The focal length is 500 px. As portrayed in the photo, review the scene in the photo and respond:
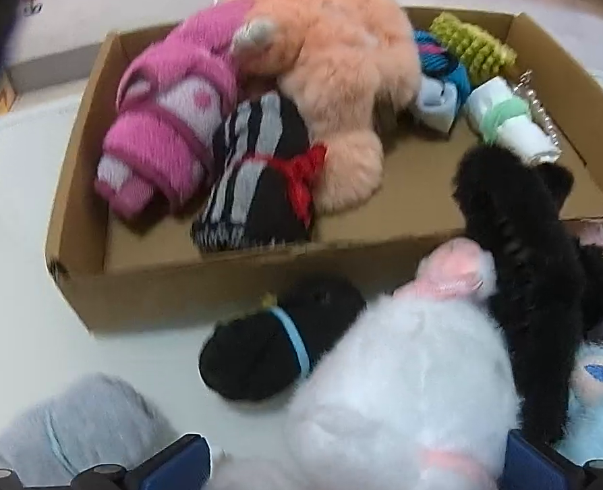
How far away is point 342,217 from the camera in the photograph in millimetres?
289

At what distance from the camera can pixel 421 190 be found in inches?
11.98

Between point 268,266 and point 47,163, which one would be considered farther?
point 47,163

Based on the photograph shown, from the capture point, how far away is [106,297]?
21.2cm

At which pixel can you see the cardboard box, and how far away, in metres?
(197, 283), 0.214 metres

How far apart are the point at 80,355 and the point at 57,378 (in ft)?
0.053

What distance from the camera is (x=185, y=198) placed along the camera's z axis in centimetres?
27.7

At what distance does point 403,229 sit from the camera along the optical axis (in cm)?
28.5

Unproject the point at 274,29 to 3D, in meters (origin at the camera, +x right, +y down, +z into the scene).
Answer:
(-0.018, -0.128, 0.277)

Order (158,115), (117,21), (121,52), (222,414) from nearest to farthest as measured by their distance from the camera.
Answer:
(222,414)
(158,115)
(121,52)
(117,21)

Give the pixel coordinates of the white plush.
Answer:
(400, 424)

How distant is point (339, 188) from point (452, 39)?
0.168m

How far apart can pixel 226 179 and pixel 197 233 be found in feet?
0.101

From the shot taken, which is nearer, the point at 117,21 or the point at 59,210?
the point at 59,210

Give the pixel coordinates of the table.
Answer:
(22, 364)

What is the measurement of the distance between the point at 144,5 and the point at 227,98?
1.085 meters

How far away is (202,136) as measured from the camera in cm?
27.4

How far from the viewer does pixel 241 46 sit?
279mm

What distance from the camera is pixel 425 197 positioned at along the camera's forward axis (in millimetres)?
301

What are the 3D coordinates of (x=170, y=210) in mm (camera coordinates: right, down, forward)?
(-75, -21, 281)
